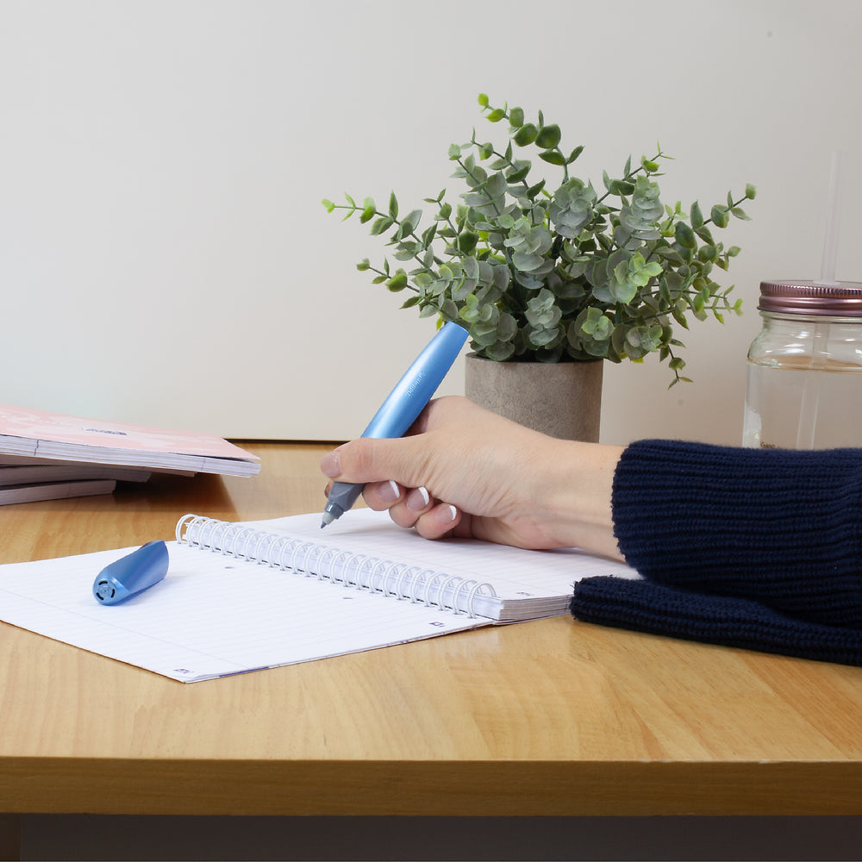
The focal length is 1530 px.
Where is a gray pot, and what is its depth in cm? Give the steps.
Pixel: (540, 395)
Edge pixels: (466, 376), (601, 409)
Size in pixels = sqrt((601 - 466)^2 + (409 - 376)^2) = 139 px
True size: about 7.5 cm
Distance = focal length * true size / size in pixels = 1530 * 7.5 / 139 = 82.6 cm
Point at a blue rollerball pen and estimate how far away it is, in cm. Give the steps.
Pixel: (403, 406)
Edge pixels: (321, 527), (457, 325)
Size in pixels = sqrt((457 - 321)^2 + (527 - 325)^2) = 244 px
True size: about 11.8 cm
Distance = focal length * true size / size in pixels = 1530 * 11.8 / 244 = 74.0 cm
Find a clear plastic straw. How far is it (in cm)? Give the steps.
Pixel: (822, 328)
Edge pixels: (804, 447), (840, 153)
Size in pixels = sqrt((840 - 804)^2 + (447 - 153)^2) = 296 px
True size: about 16.0 cm
Distance = focal length * true size / size in pixels = 1530 * 16.0 / 296 = 82.7 cm
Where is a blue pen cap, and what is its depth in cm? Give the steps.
Pixel: (132, 573)
Edge pixels: (96, 597), (166, 551)
Size in pixels = sqrt((166 - 96)^2 + (597 - 551)^2) = 84 px
True size: about 3.3 cm
Distance = focal length * true size / size in pixels = 1530 * 3.3 / 84 = 60.1 cm
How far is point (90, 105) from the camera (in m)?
0.938
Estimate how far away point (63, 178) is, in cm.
94.3
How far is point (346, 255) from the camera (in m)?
0.975
